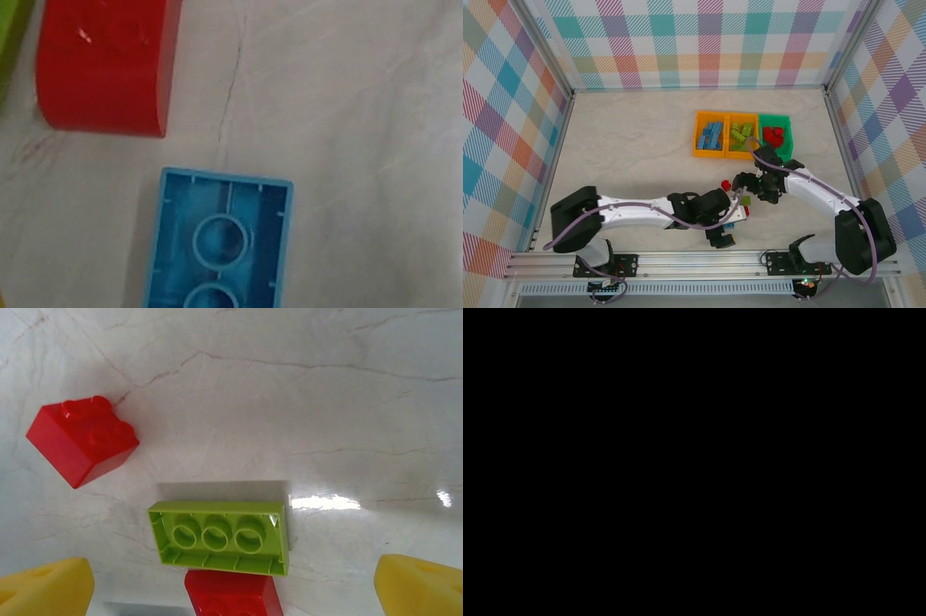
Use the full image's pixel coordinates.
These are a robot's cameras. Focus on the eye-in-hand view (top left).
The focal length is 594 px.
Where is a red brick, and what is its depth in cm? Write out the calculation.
Location: (109, 41)
Opposite edges: (40, 33), (175, 47)
Apparent span = sqrt((175 - 40)^2 + (47 - 33)^2) = 136 px
Physical span ≈ 3.4 cm
Depth = focal length * physical span / apparent span = 594 * 3.4 / 136 = 14.8 cm
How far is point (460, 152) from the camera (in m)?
0.166
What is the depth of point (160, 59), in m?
0.152
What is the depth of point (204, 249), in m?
0.140
